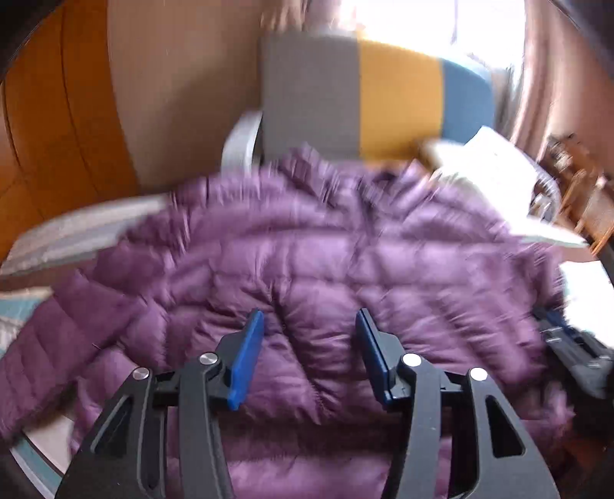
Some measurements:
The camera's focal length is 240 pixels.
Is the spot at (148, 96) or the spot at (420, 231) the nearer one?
the spot at (420, 231)
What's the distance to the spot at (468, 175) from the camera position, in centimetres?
approx. 49.8cm
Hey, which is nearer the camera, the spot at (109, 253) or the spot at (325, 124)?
the spot at (109, 253)
